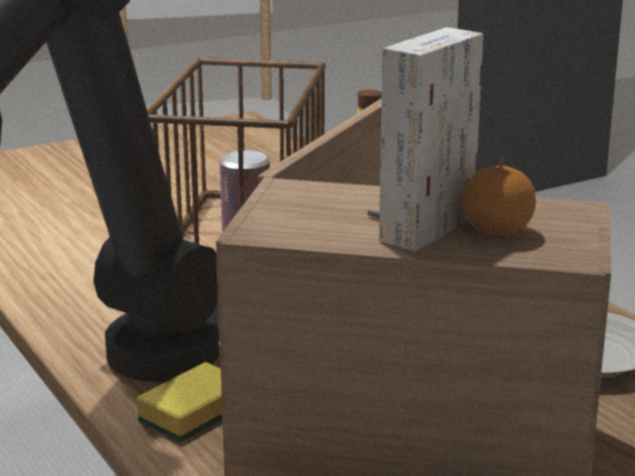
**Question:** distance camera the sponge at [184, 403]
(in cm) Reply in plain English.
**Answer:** In camera coordinates, the sponge at [184, 403] has a depth of 121 cm.

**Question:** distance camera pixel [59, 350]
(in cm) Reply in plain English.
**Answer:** In camera coordinates, pixel [59, 350] has a depth of 137 cm.

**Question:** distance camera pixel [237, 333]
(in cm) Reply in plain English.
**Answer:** In camera coordinates, pixel [237, 333] has a depth of 107 cm.

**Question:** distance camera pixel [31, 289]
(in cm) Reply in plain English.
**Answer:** In camera coordinates, pixel [31, 289] has a depth of 152 cm.

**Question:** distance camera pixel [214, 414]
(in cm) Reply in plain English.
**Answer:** In camera coordinates, pixel [214, 414] has a depth of 122 cm.

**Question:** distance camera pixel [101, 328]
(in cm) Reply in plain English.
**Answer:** In camera coordinates, pixel [101, 328] has a depth of 142 cm.

